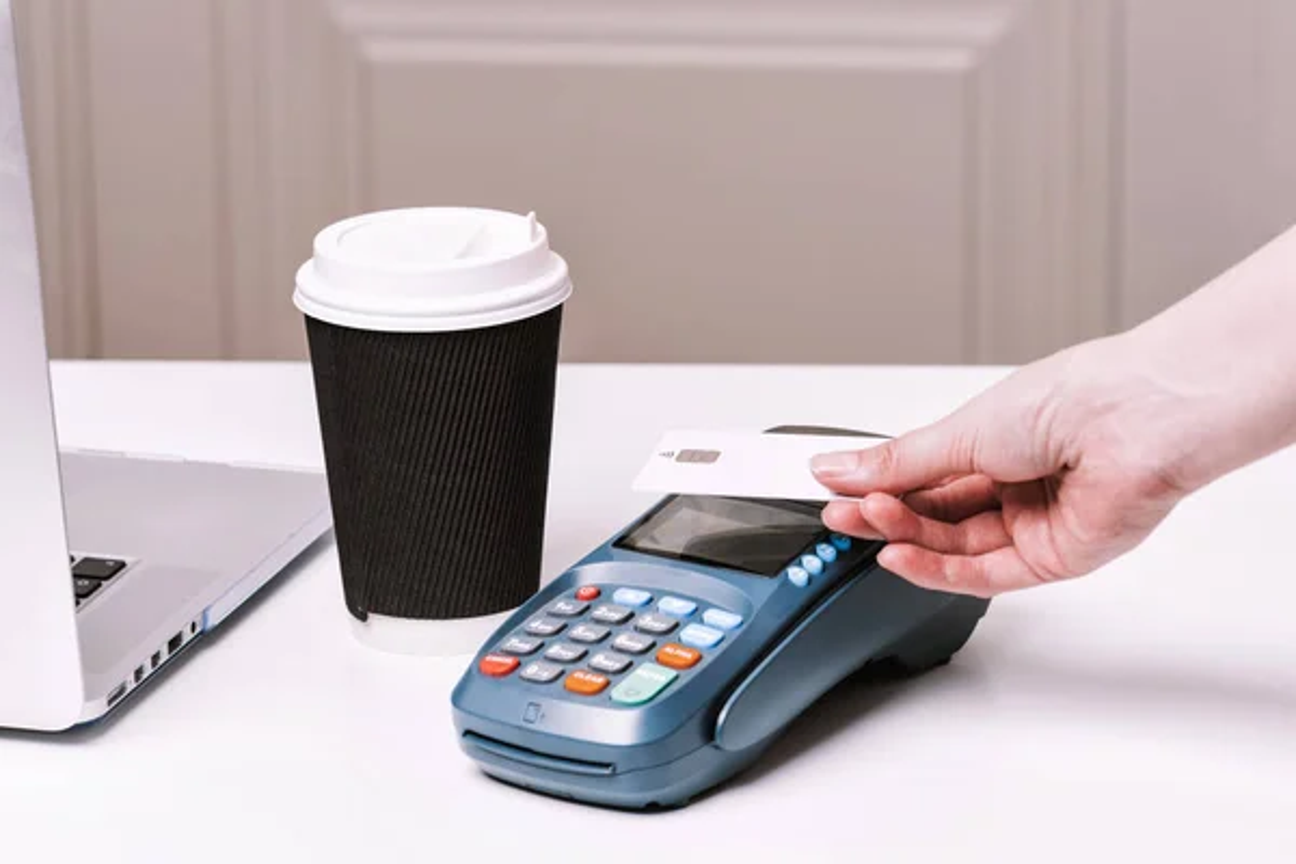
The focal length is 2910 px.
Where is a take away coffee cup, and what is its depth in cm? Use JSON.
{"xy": [433, 415], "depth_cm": 90.9}
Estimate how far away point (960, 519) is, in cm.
95.3
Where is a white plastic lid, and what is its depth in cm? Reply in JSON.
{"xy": [430, 271], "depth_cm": 89.3}
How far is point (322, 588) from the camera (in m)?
1.011
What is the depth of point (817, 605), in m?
0.882
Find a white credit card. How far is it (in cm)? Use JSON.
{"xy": [741, 465], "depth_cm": 92.7}
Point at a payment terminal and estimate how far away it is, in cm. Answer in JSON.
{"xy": [690, 651], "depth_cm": 85.5}
